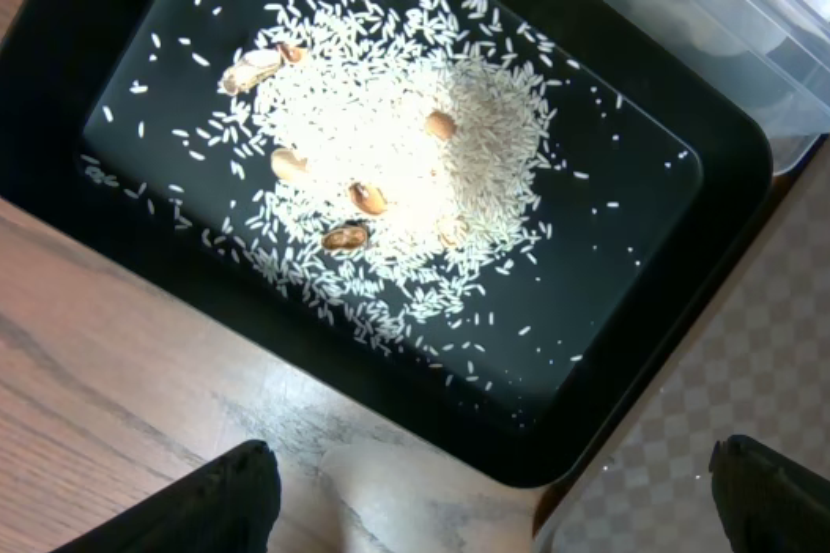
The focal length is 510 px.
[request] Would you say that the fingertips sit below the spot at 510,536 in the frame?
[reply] No
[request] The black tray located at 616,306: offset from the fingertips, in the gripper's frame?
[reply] Right: 63mm, down: 50mm, forward: 154mm
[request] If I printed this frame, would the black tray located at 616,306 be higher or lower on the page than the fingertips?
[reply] Higher
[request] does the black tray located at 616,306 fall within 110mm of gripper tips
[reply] No
